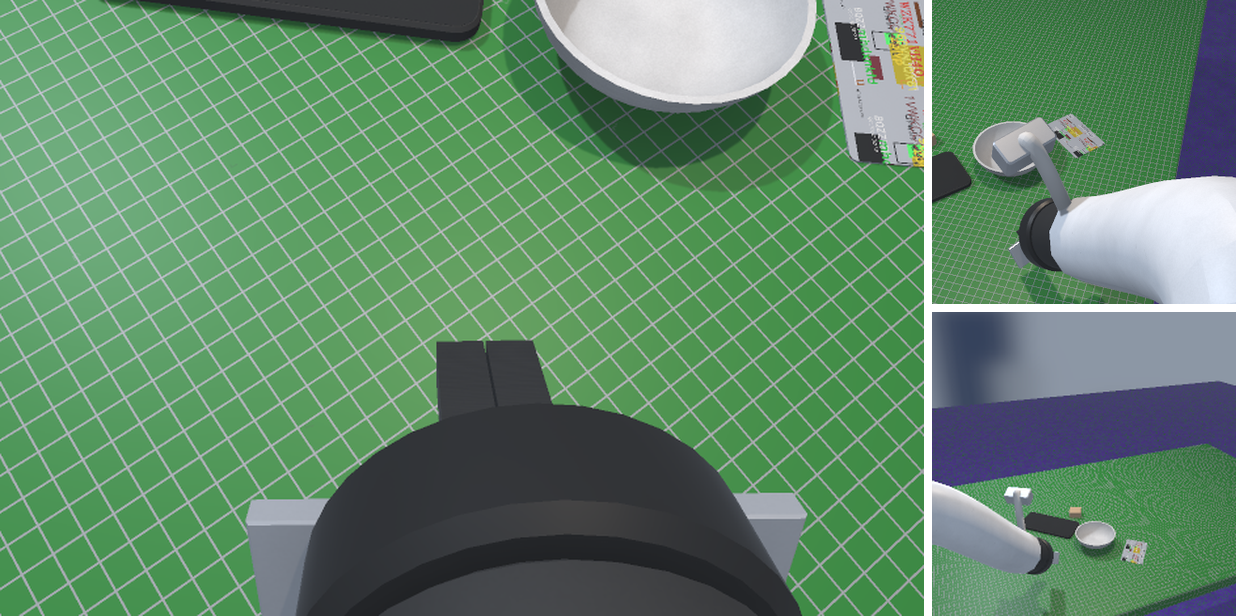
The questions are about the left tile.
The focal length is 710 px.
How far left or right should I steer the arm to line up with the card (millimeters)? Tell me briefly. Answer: From here, 175 mm right.
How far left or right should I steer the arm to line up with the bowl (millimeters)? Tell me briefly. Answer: From here, 87 mm right.
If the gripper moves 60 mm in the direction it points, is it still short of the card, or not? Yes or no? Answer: yes
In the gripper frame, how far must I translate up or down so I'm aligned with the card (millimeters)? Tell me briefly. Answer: Shift 46 mm up to line up.
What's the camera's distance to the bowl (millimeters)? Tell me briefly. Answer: Depth: 278 mm.
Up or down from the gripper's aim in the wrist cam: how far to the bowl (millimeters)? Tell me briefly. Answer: I'd say 58 mm up.
